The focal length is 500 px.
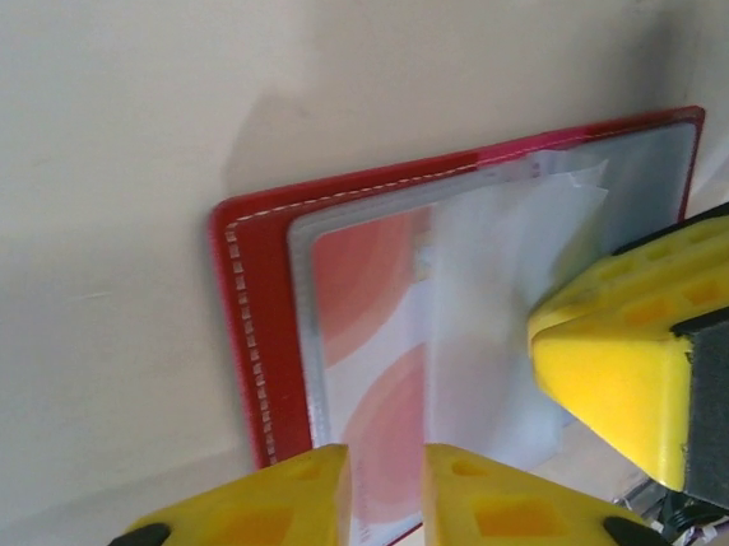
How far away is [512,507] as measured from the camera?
0.070 metres

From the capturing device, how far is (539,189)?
0.121 m

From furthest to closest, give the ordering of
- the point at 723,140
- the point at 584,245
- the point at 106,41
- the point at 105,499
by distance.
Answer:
the point at 723,140 → the point at 584,245 → the point at 105,499 → the point at 106,41

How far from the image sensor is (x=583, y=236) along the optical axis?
0.137 meters

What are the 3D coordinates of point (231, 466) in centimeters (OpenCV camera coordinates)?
(-2.8, 4.0, 10.3)

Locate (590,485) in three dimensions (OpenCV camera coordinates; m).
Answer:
(0.102, 0.096, 0.220)

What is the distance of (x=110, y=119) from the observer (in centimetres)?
7.1

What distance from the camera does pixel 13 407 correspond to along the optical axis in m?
0.076

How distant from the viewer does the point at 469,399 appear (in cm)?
13.8

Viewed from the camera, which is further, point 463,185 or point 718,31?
point 718,31

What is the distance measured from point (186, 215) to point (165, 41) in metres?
0.026

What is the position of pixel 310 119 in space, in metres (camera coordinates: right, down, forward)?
(-0.009, -0.027, 0.088)

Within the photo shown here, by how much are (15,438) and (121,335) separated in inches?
0.86

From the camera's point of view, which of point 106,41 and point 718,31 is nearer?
point 106,41

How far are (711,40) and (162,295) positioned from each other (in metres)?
0.173

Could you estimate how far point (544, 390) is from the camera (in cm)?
12.4

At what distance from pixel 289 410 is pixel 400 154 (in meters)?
0.056

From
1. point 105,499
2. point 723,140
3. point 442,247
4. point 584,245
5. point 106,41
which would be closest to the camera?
point 106,41

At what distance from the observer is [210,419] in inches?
3.81

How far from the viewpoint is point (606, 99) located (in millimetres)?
132

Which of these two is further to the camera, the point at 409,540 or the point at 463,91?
the point at 409,540

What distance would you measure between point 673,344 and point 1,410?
0.376 ft

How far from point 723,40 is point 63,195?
0.188 meters
